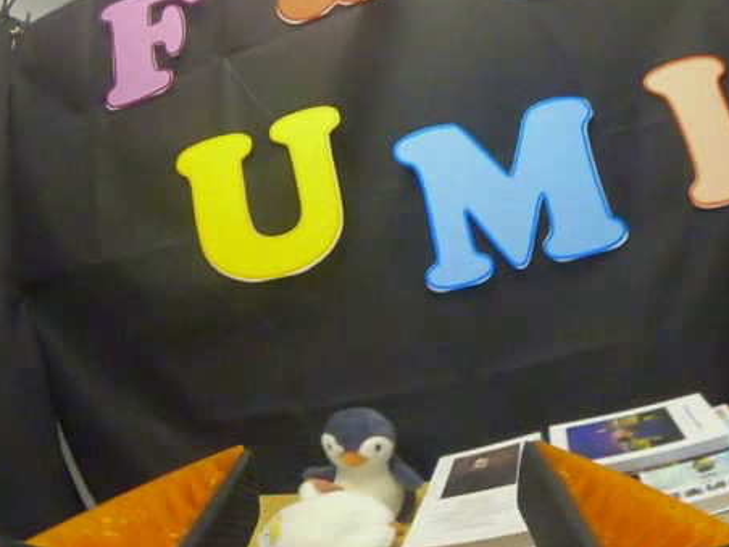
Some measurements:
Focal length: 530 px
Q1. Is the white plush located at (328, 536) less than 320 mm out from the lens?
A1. No

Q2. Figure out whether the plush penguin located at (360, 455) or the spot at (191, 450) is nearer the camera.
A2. The plush penguin located at (360, 455)

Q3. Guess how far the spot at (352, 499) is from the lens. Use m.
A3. 0.614 m

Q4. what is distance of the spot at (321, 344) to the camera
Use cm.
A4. 95.4 cm

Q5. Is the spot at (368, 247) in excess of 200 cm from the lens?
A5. No

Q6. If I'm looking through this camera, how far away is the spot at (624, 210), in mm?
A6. 825 mm

